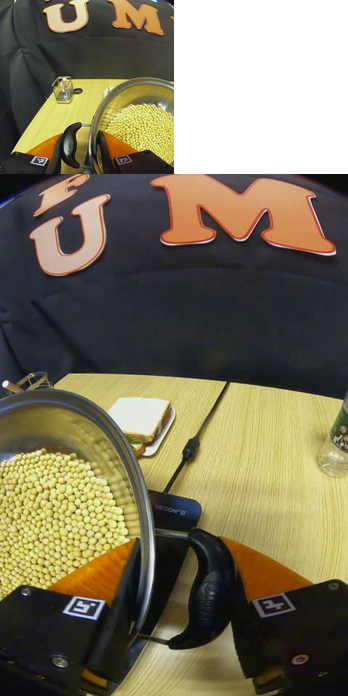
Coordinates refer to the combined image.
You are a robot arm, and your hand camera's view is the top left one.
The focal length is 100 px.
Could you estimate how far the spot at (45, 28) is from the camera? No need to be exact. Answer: 18 in
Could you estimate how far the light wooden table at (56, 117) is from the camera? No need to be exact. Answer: 13 in
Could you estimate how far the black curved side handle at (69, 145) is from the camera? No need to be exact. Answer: 4 in
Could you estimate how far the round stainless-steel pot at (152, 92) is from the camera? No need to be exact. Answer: 8 in
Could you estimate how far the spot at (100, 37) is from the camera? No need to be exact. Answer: 19 in
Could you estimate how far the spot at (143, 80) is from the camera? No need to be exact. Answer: 7 in
